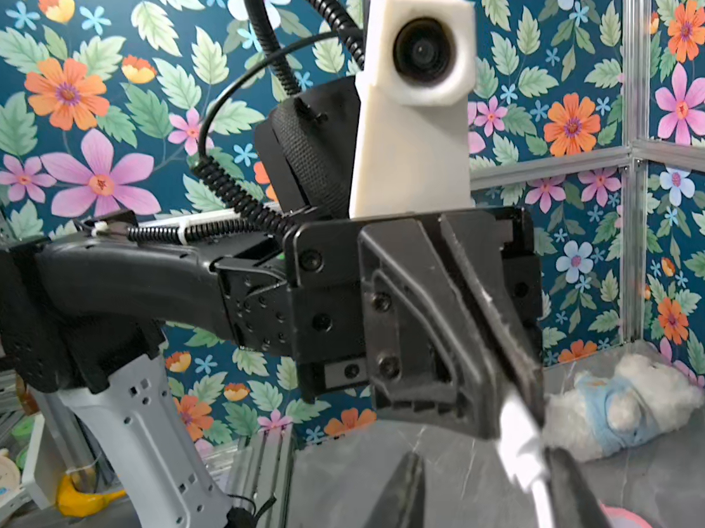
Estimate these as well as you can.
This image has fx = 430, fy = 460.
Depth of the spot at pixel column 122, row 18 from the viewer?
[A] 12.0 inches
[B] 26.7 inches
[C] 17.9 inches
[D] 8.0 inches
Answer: B
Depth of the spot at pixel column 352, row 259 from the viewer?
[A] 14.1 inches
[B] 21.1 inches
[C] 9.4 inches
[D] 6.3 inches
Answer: D
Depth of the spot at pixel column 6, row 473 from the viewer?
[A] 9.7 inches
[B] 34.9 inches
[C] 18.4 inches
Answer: B
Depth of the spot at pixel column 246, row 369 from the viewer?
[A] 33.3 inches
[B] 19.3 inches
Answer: A
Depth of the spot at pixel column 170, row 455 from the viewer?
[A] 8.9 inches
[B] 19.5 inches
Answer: B
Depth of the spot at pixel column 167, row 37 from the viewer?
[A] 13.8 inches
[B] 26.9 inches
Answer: B
